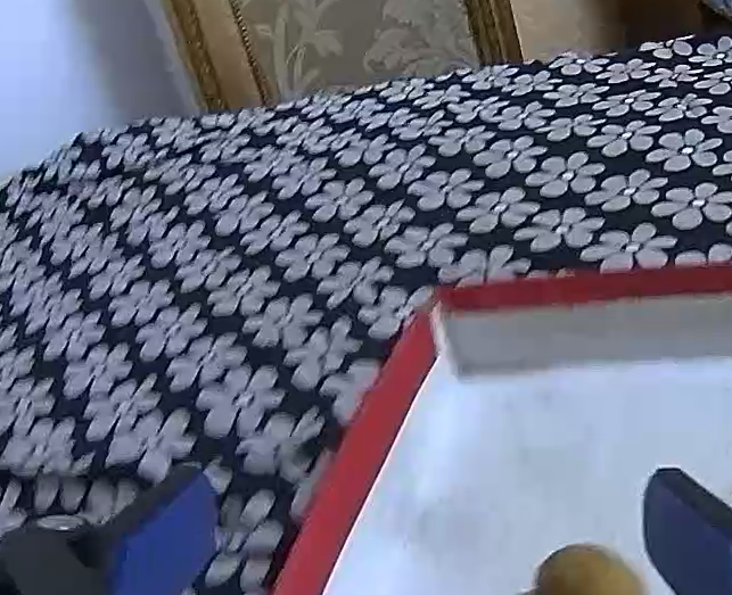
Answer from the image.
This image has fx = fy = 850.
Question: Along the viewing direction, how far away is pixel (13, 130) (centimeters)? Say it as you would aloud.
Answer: eighty-eight centimetres

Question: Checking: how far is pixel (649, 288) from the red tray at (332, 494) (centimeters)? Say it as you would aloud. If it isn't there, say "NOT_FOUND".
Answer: twelve centimetres

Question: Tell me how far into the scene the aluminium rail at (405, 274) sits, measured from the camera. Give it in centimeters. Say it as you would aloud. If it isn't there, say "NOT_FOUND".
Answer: NOT_FOUND

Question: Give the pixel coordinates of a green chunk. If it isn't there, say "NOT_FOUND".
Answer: NOT_FOUND

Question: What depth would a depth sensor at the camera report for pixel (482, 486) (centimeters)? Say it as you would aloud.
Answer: twenty-five centimetres

